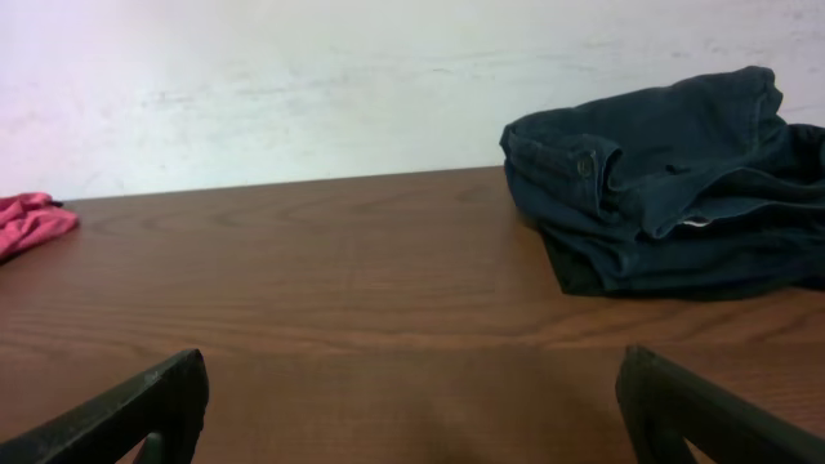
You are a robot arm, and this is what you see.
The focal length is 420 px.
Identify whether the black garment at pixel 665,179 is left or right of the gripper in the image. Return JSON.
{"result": "right"}
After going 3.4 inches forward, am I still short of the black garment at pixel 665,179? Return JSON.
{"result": true}
